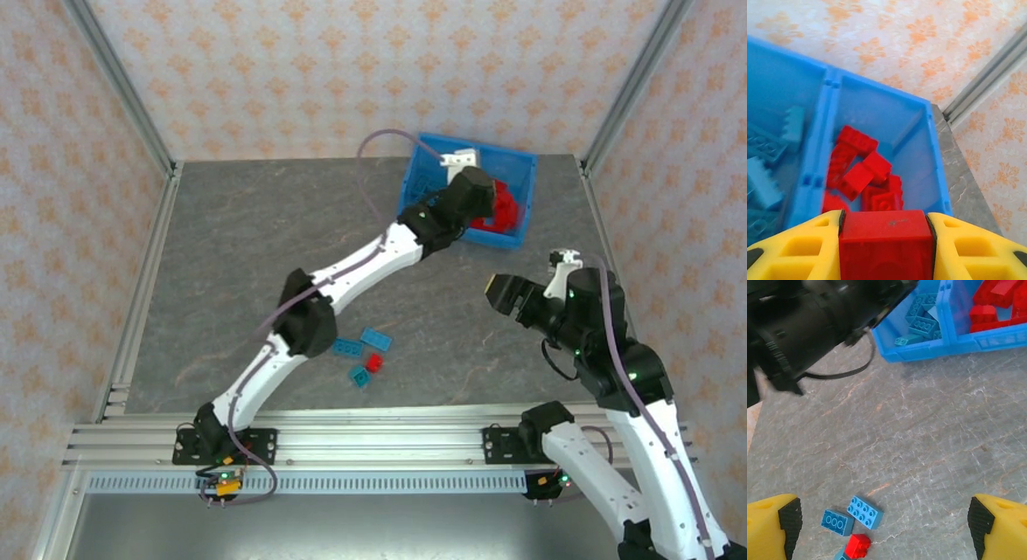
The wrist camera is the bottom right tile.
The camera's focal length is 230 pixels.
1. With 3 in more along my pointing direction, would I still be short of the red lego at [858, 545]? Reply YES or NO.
YES
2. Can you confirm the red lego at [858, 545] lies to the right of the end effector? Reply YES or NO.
NO
